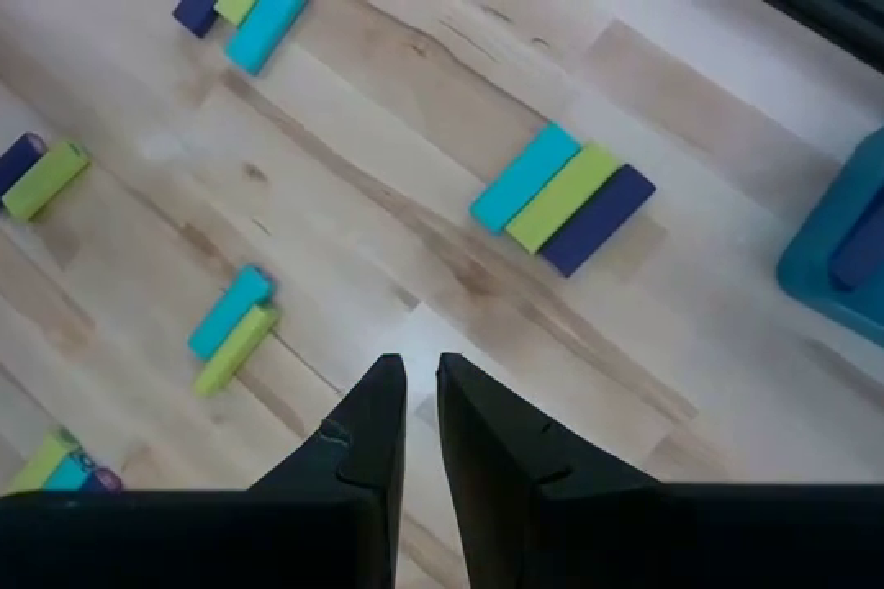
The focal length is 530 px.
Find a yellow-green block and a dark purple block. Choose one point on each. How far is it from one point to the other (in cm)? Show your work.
Yellow-green block: pixel (567, 193), depth ~ 33.0 cm
Dark purple block: pixel (629, 188), depth ~ 32.2 cm
Gap in the image plane ~ 3.5 cm
Depth gap = 33.0 - 32.2 = 0.8 cm
Total distance = sqrt(gap in the image plane**2 + depth gap**2) = sqrt(3.5**2 + 0.8**2) = 3.6 cm
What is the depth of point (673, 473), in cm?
32.9
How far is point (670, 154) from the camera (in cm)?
32.9
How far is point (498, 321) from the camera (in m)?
0.35
